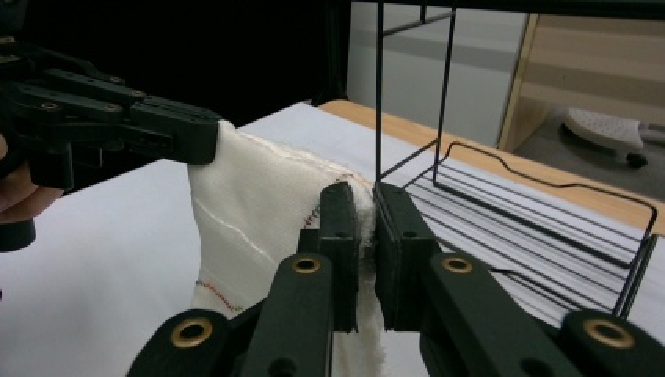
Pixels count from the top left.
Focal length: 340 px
What's nearer the camera in this picture, the spot at (535,164) or the spot at (596,118)? Return JSON.
Answer: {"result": "spot at (535,164)"}
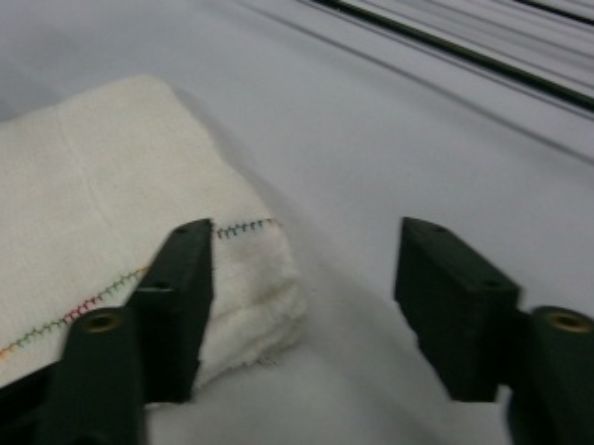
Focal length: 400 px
What's nearer the camera in this picture, the spot at (329,334) or the spot at (47,88)? Return JSON.
Answer: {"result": "spot at (329,334)"}
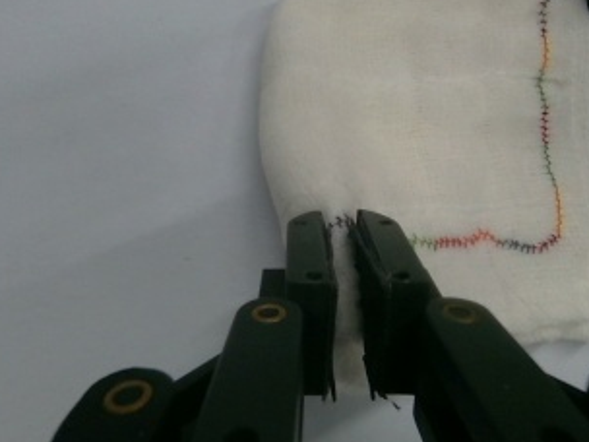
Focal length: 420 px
What's nearer the camera in this picture, the spot at (231,165) or the spot at (345,241)? Return JSON.
Answer: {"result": "spot at (345,241)"}
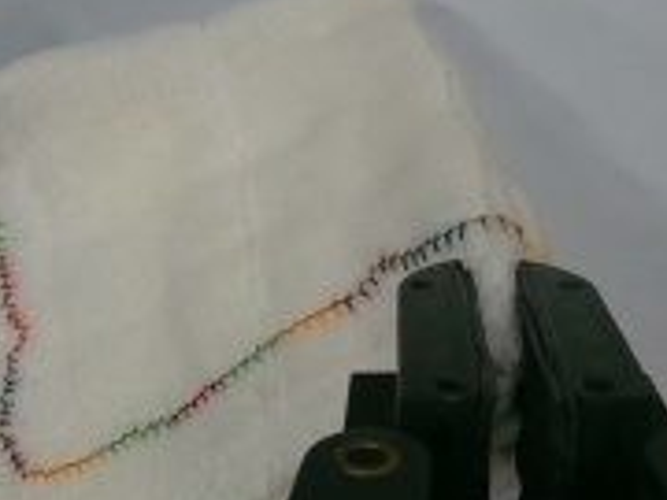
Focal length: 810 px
What's nearer the camera in this picture, the spot at (42,201) or the spot at (272,401)? Return JSON.
Answer: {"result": "spot at (272,401)"}
